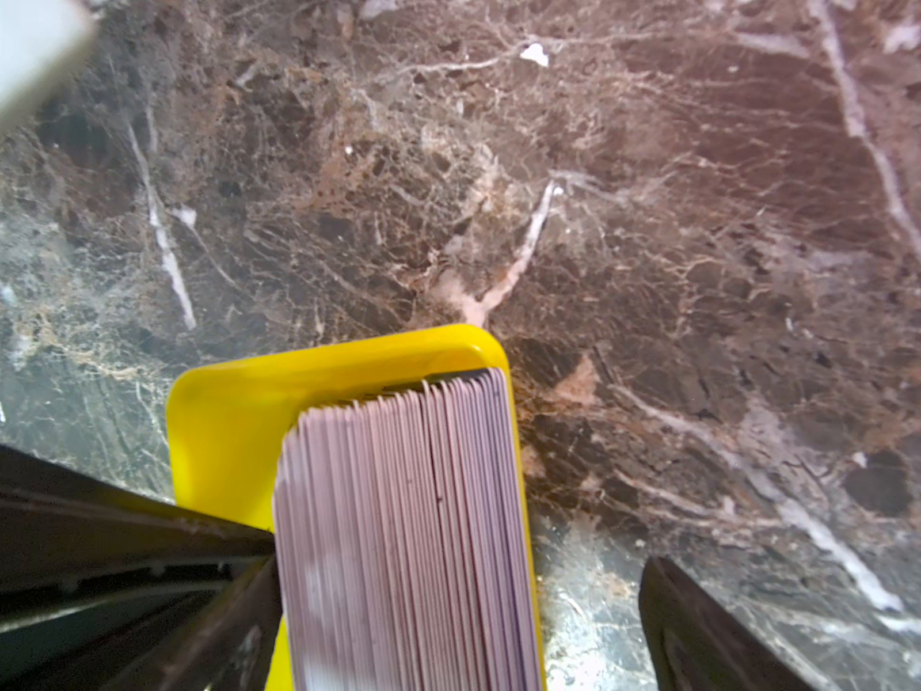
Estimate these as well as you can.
Q1. As pictured, are the gripper fingers to the left or the right of the marble at <714, 207>?
A. left
B. right
A1. A

Q2. With the bright yellow plastic tray at <234, 404> as the reference, is the marble at <714, 207> to its left or right in the image?
A. right
B. left
A2. A

Q3. Should the bright yellow plastic tray at <234, 404> go down or up in the frame in order to reach the marble at <714, 207>?
A. down
B. up
A3. B

Q4. Quick check: if the gripper pushes 0.04 m straight ahead, do the fingertips go beyond the marble at <714, 207>?
A. Yes
B. No
A4. B

